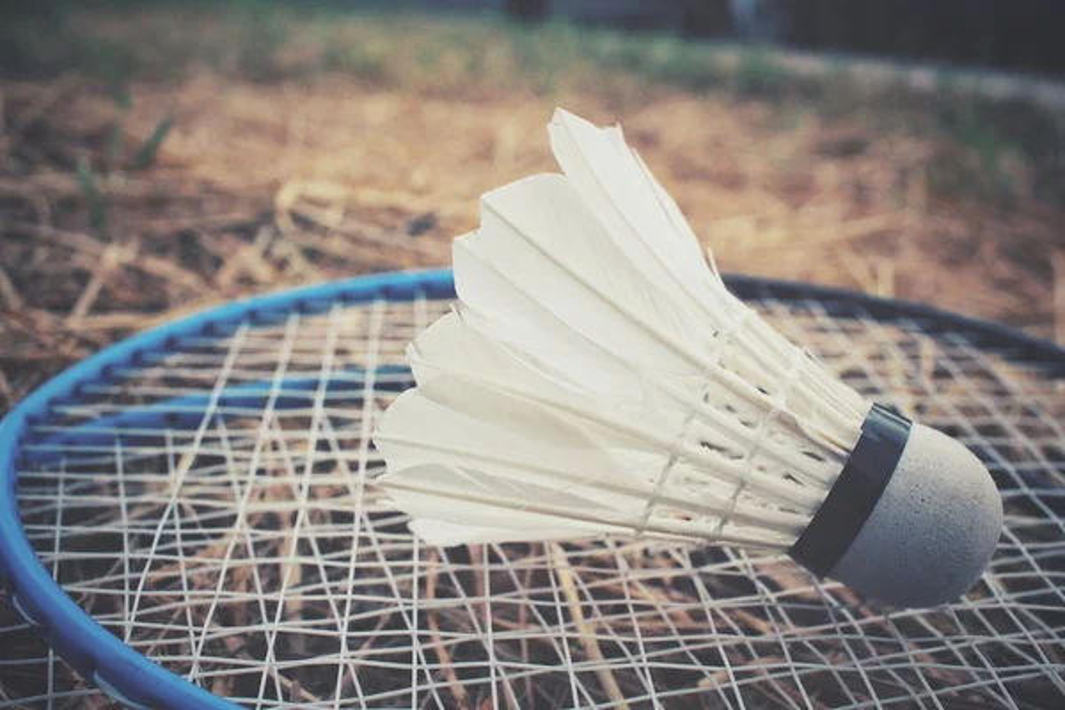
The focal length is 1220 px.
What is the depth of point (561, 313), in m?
0.179
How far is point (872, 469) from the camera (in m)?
0.175
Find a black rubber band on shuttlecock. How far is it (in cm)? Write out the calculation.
Pixel: (854, 492)
Endpoints: (810, 570), (897, 414)
Apparent size = √((897 - 810)² + (570 - 414)²) = 179 px
True size ≈ 2.6 cm
Depth = focal length × true size / apparent size = 1220 × 2.6 / 179 = 17.7 cm
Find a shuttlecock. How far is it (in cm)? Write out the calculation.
Pixel: (657, 403)
Endpoints: (455, 313), (987, 552)
Apparent size = √((987 - 455)² + (552 - 313)²) = 583 px
True size ≈ 8.5 cm
Depth = focal length × true size / apparent size = 1220 × 8.5 / 583 = 17.8 cm
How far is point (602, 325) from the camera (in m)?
0.180
